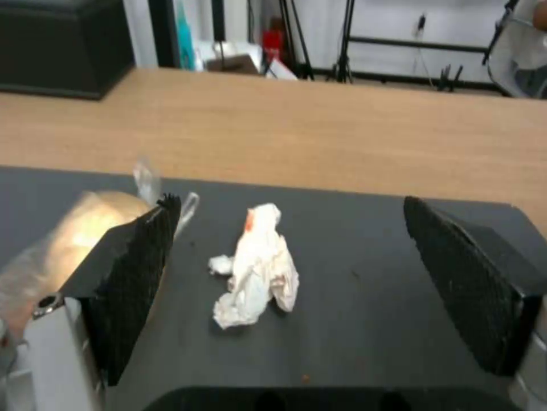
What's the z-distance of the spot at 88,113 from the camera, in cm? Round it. It's roughly 37 cm from the lens.
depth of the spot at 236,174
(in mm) 311 mm from the camera.
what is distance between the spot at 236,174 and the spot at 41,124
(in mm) roughly 253 mm
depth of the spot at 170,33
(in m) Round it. It's 0.62 m away.
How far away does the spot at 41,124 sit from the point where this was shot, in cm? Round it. The spot at 41,124 sits about 34 cm away.
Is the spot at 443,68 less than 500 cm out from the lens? Yep
